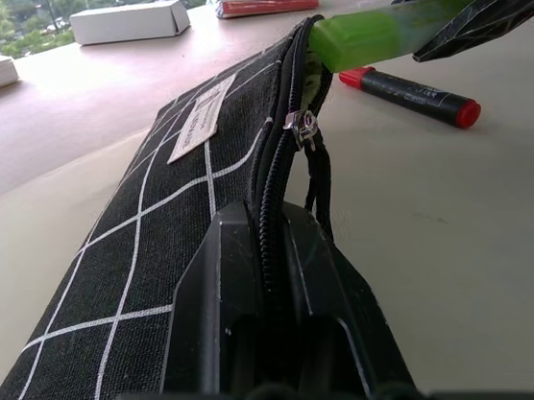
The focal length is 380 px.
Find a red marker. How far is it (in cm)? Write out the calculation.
Pixel: (415, 99)
Edge pixels: (405, 107), (413, 81)
Size in the image = sqrt((413 - 405)^2 + (107 - 81)^2) = 27 px
Real size ≈ 1.8 cm
Distance from the camera = focal length * real size / size in the image = 380 * 1.8 / 27 = 25.3 cm
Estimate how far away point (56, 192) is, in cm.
22.3
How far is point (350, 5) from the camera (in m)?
0.584
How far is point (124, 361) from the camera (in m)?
0.095
